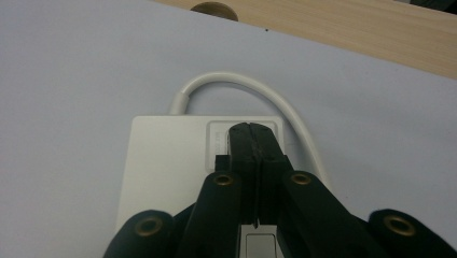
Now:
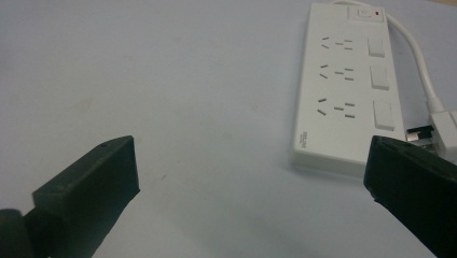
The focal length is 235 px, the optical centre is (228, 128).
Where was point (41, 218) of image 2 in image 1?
on the gripper
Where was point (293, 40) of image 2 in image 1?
[113, 200]
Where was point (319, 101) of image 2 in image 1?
out of view
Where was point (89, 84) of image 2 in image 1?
out of view
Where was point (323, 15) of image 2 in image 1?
[154, 160]
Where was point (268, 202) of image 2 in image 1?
out of view
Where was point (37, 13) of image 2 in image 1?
out of view
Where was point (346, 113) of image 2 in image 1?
out of view
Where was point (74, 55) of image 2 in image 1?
out of view
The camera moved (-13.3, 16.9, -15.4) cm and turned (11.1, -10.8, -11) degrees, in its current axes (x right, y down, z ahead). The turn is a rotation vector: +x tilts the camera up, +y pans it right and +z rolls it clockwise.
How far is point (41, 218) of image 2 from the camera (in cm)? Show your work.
In image 1: it moves with the camera, so can't triangulate
Depth ≈ 5.5 cm
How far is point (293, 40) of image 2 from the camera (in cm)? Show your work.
In image 1: (113, 200)
Lens distortion: small
Without the rotation = (113, 200) rotated by (-11.1, 10.8, 11) degrees = (142, 226)
Parallax in y = 226 − 40 = 186 px
Pixels from centre = 226 − 128 = 98 px
Depth = (focal length × move down − pixels from centre × move ahead) / parallax = (235 × 16.9 − 98 × (-15.4)) / 186 = (3971.5 − (-1509.2)) / 186 = 5480.7 / 186 = 29.5 cm
